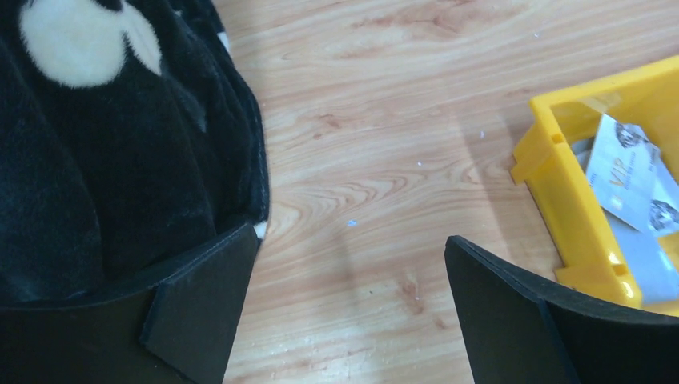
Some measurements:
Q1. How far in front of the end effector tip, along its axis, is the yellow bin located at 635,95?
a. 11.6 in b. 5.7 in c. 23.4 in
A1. b

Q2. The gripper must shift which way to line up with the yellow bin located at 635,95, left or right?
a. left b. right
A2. b

